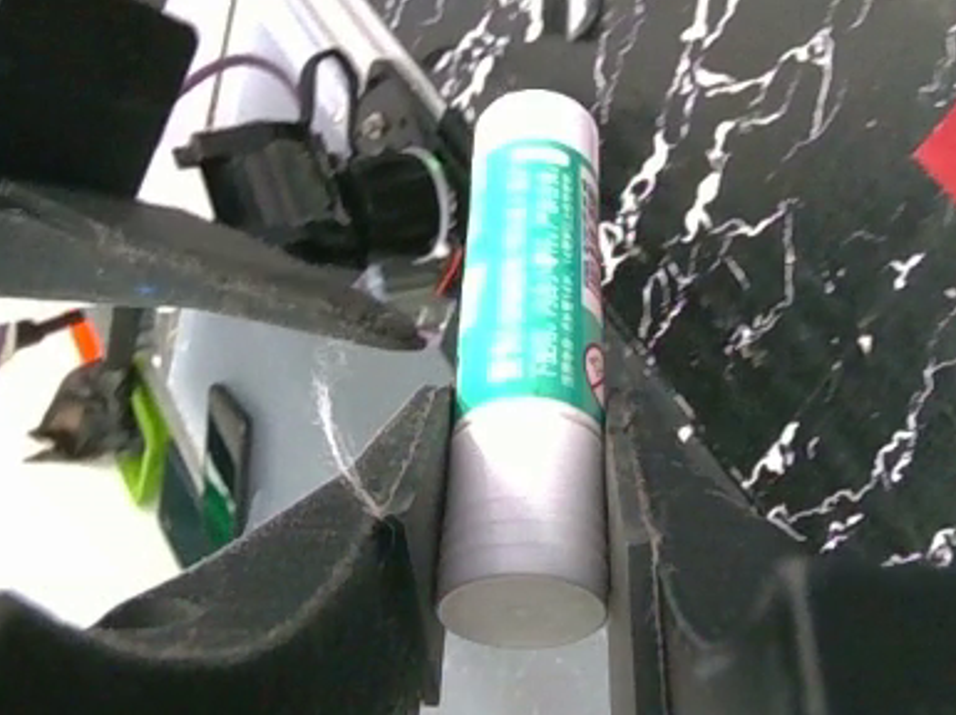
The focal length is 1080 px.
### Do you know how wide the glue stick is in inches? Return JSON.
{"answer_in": 0.7}

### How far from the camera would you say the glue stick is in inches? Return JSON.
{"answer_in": 4.6}

